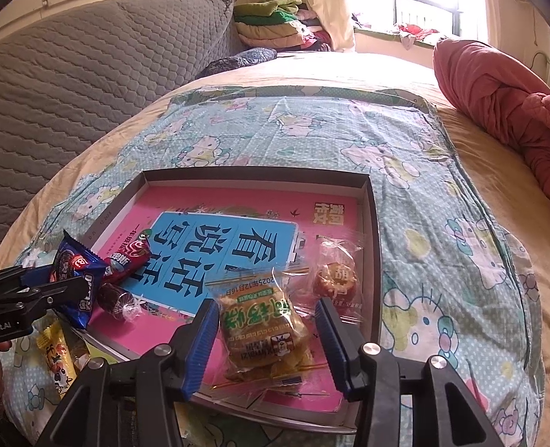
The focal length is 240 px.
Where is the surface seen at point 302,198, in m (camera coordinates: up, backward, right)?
(0.027, -0.251, 0.029)

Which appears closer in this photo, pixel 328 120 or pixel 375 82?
pixel 328 120

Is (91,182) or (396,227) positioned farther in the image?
(91,182)

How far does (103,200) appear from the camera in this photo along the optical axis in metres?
0.30

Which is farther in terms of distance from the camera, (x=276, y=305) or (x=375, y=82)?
(x=375, y=82)

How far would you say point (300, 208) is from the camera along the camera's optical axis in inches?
9.51

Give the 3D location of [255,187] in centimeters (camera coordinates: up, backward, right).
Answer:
(4.2, -27.0, -2.2)

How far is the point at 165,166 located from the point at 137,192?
0.08 metres

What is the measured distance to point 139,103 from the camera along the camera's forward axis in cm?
69.7

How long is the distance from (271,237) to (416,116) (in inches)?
17.70

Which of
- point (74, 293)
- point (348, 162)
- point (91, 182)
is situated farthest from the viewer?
point (91, 182)

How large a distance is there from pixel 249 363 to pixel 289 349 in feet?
0.07

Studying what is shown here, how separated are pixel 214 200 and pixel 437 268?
24.5 centimetres

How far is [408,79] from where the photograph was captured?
685 millimetres

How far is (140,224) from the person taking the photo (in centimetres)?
25.5

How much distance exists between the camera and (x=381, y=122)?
15.42 inches

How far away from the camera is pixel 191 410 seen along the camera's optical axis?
0.11 meters

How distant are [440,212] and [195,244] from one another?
0.27m

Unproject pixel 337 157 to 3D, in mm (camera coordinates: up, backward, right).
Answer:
(92, -310, 86)

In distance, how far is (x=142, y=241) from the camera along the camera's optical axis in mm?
207

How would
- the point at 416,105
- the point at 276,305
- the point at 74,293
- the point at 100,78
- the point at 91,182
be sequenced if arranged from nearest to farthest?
1. the point at 276,305
2. the point at 74,293
3. the point at 91,182
4. the point at 416,105
5. the point at 100,78

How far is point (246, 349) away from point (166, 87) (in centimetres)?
105.4

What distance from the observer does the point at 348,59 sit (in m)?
0.97
